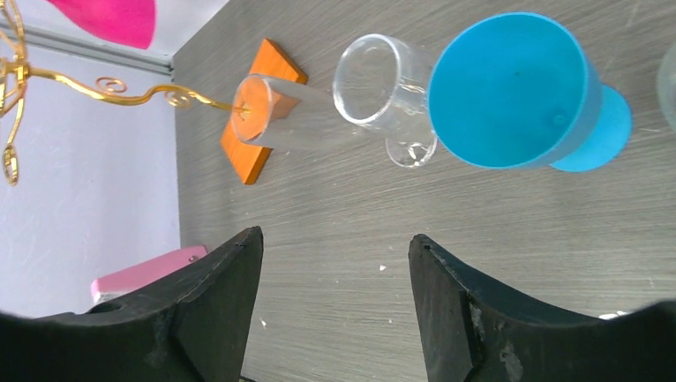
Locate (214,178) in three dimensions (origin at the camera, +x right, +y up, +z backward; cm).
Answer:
(-24.9, 2.5, -76.9)

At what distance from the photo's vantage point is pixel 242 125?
30.3 centimetres

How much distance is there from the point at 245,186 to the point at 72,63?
53.3 cm

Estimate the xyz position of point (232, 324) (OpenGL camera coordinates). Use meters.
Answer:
(-0.030, -0.038, -0.108)

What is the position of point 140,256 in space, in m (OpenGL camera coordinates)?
(-0.460, -0.152, -0.889)

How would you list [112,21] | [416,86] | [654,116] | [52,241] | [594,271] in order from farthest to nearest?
[52,241] → [112,21] → [594,271] → [654,116] → [416,86]

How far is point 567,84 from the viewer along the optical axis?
0.836 feet

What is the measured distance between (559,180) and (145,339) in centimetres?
34.8

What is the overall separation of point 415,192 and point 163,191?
734 mm

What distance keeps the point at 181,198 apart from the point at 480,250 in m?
0.716

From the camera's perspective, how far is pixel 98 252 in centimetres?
82.9

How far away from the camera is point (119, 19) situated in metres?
0.487

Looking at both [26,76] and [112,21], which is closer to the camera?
[26,76]

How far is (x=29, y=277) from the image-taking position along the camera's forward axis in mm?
740

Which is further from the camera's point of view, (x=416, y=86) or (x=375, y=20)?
(x=375, y=20)

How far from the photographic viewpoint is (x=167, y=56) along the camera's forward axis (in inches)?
37.41

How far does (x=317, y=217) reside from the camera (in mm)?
547

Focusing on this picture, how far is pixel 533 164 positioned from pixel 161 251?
91.4cm

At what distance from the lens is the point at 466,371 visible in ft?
0.265

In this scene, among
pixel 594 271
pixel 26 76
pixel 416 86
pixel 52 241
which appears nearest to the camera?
pixel 416 86

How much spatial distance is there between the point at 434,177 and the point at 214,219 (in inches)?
19.83

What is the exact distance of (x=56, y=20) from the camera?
78.3 centimetres

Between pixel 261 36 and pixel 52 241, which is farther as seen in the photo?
pixel 52 241
